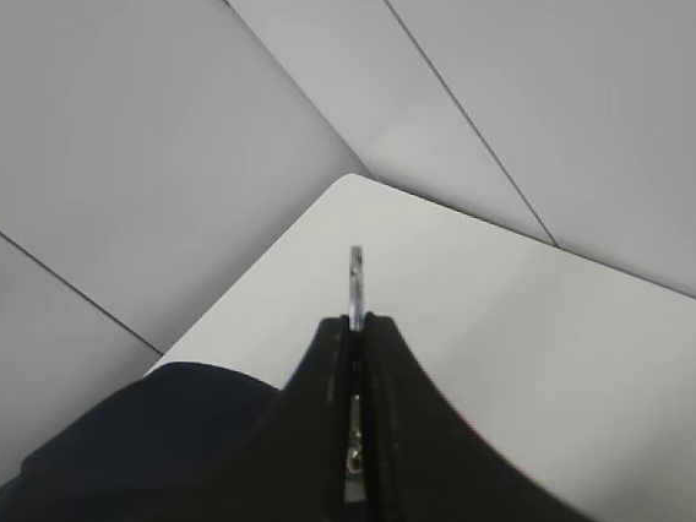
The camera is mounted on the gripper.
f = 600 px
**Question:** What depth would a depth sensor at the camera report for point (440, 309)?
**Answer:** 0.463 m.

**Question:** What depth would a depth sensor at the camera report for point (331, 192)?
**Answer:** 0.788 m.

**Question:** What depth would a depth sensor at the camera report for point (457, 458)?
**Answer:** 0.072 m.

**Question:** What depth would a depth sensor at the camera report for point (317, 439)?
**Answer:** 0.077 m.

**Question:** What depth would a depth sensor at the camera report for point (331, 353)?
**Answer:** 0.100 m.

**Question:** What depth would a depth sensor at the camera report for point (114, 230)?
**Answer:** 0.752 m.

